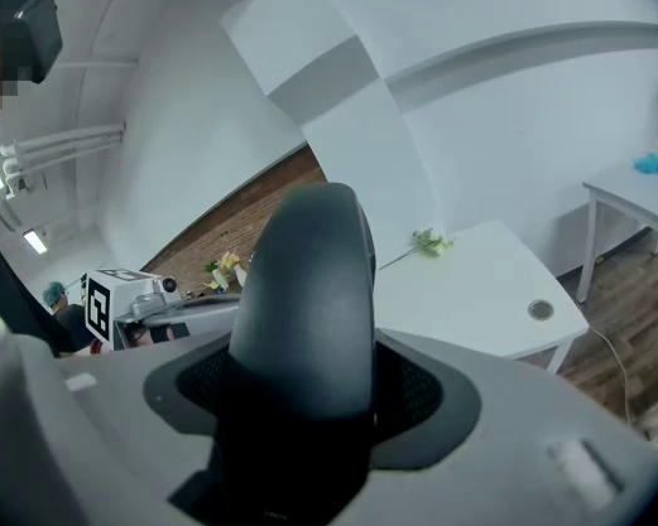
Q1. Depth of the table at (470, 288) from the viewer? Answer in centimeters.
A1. around 51.4 centimeters

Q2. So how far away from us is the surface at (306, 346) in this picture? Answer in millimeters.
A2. around 69 millimeters

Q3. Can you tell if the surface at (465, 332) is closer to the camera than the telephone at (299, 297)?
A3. no

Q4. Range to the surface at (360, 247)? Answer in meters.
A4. around 0.091 meters

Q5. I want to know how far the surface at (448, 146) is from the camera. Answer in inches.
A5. around 28.8 inches

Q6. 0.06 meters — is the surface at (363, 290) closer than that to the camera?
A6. no

